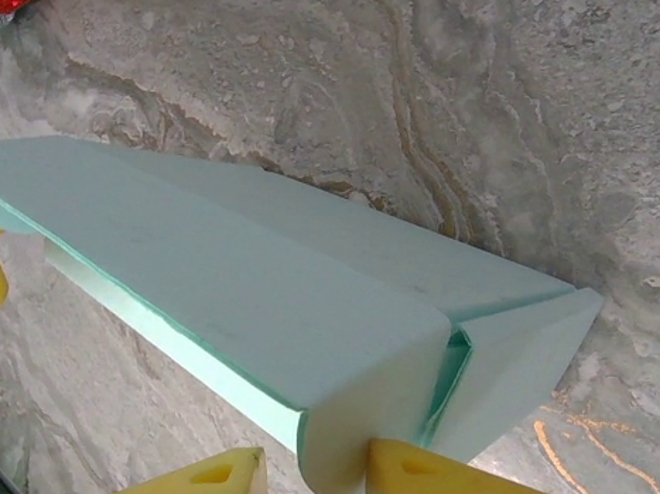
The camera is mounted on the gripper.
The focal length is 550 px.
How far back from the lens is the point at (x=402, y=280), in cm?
Around 12.1 centimeters.
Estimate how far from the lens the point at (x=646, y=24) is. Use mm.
Around 172 millimeters.
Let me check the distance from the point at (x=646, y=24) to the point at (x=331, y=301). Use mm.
Around 143 millimeters.
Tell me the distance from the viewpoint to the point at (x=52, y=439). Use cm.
Around 39.0 centimeters.
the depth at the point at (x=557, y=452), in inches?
Around 7.4 inches.
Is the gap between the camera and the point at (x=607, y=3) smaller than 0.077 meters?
Nope.
